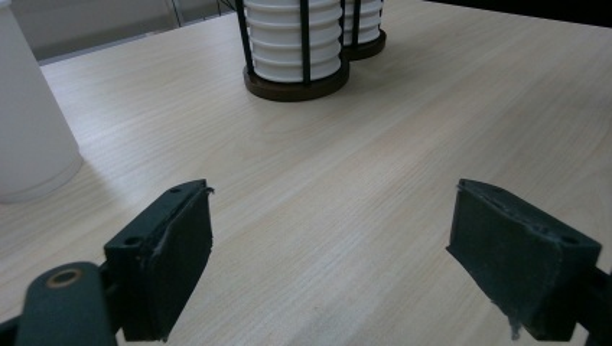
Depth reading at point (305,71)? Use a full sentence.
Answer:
The distance from the camera to point (305,71) is 26.9 cm.
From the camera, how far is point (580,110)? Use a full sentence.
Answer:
Relative to the camera, point (580,110) sits at a depth of 25.5 cm.
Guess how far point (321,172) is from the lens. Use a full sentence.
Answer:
The photo places point (321,172) at a depth of 21.1 cm.
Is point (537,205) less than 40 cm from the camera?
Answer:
yes
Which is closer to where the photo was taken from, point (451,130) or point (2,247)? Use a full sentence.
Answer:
Comparing how far point (451,130) and point (2,247) are from the camera, the nearer is point (2,247).
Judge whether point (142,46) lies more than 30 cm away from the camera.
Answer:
yes
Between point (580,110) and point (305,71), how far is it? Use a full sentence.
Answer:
The actual distance between point (305,71) and point (580,110) is close to 22.9 cm.
